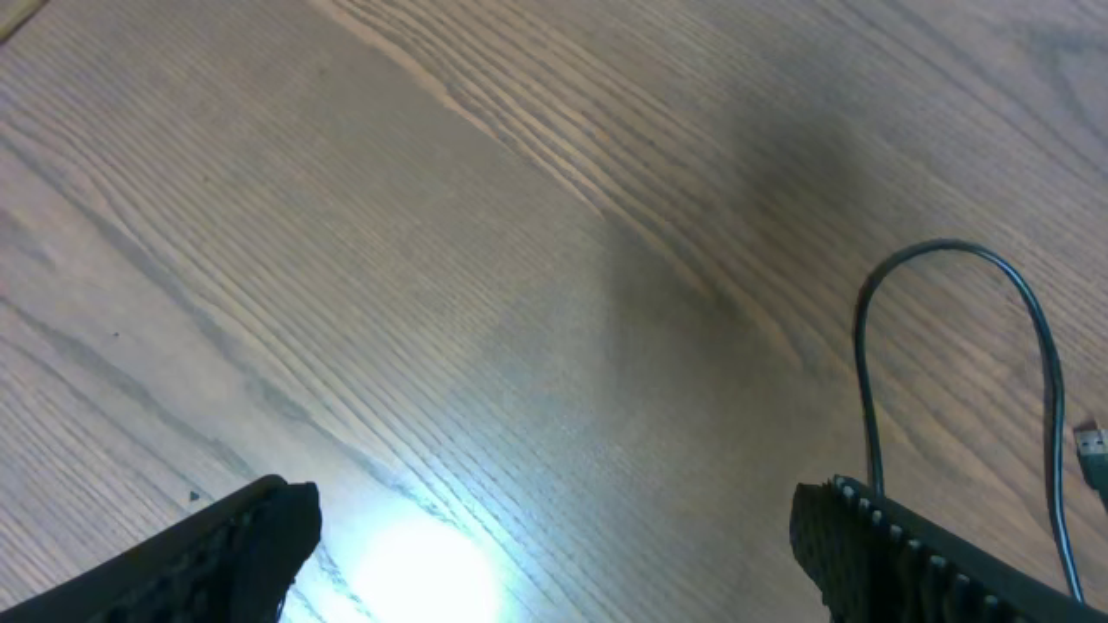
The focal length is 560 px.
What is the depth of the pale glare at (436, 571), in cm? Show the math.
Physical span ~ 7.3 cm
Edges: (357, 571), (494, 571)
Span in pixels = 494 - 357 = 137 px
Depth = focal length * physical span / span in pixels = 560 * 7.3 / 137 = 29.8 cm
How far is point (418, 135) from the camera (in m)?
0.34
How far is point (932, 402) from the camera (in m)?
0.30
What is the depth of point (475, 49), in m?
0.35
